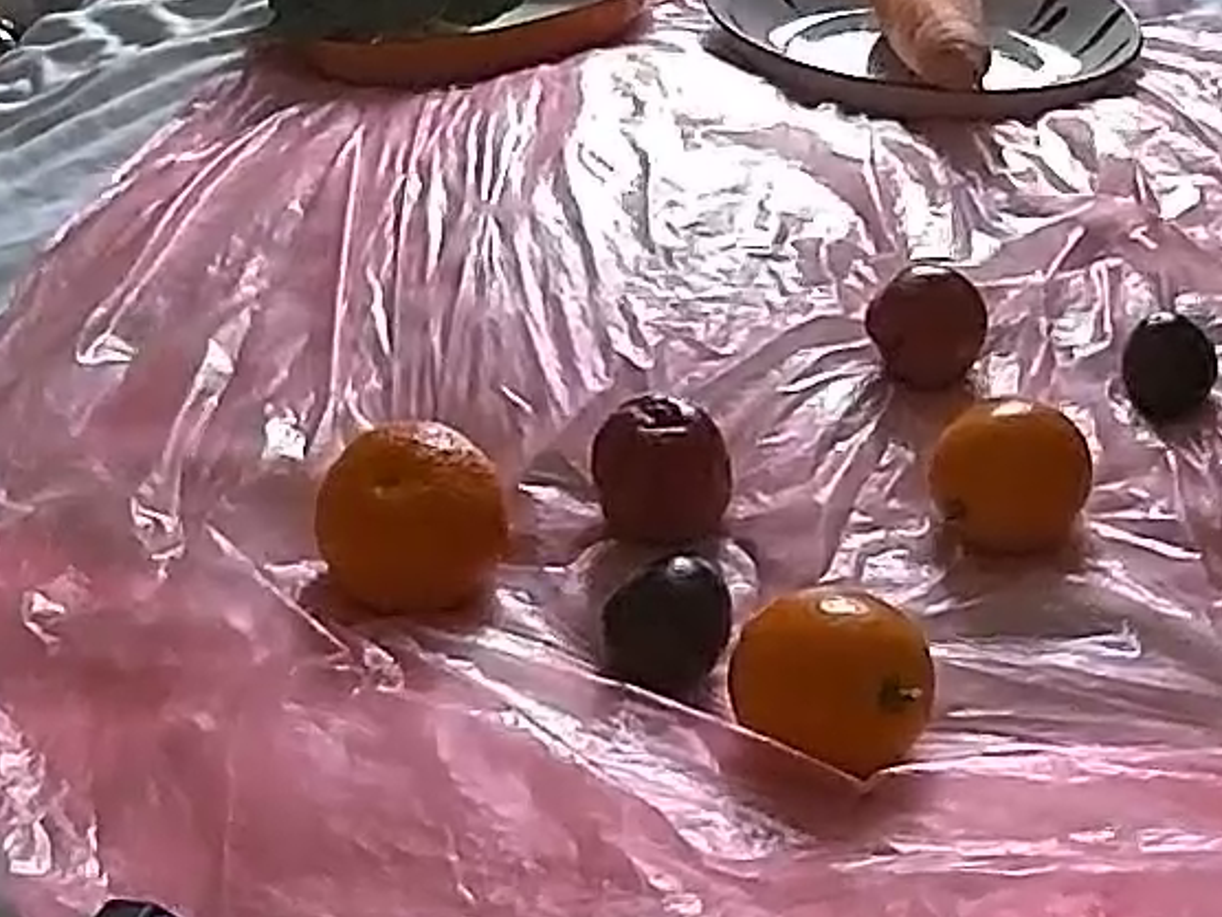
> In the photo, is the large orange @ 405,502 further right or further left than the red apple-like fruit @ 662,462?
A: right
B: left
B
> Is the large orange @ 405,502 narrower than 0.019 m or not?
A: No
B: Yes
A
